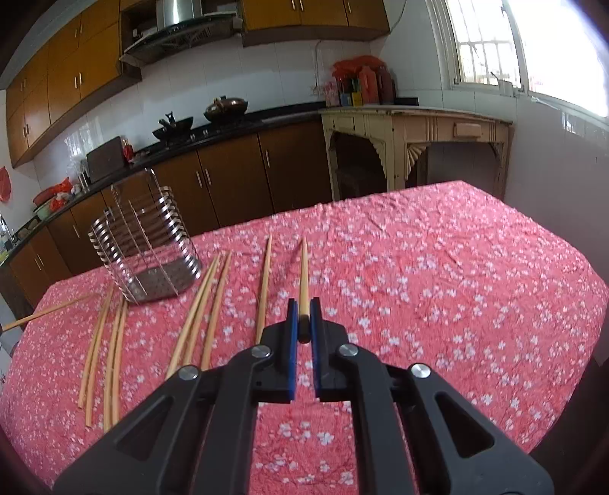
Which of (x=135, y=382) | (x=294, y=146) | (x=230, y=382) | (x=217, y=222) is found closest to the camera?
(x=230, y=382)

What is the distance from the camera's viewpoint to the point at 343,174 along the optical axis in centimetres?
117.1

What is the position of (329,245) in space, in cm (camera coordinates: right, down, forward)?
(3.6, -0.4, 33.7)

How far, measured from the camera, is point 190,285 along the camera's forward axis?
29.8 cm

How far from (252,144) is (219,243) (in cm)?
105.8

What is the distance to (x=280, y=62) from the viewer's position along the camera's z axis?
4.677 ft

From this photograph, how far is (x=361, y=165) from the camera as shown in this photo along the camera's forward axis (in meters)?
1.247

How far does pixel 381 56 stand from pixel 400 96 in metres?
0.435

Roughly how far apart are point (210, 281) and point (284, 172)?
1207 millimetres

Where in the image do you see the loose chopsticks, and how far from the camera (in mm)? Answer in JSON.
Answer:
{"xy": [198, 312], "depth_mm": 247}

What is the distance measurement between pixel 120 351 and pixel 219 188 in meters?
1.260

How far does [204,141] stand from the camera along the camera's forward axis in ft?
3.798

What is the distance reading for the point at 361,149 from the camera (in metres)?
1.362

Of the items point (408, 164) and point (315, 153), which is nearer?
point (408, 164)

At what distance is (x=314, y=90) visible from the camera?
1.615m

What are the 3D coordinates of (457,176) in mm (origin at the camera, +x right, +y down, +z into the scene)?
(999, -470, 1230)

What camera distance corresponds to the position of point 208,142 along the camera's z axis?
116.5 centimetres

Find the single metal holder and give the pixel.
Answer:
(149,244)
